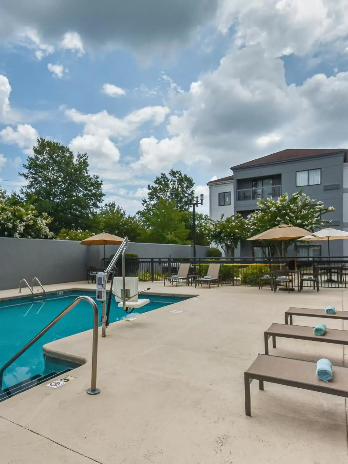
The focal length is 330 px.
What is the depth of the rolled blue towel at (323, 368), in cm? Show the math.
Opposite edges: (324, 358), (324, 381)
Real span ≈ 17.3 cm
Span in pixels = 381 - 358 = 23 px
Depth = focal length × real span / span in pixels = 330 × 17.3 / 23 = 248.2 cm
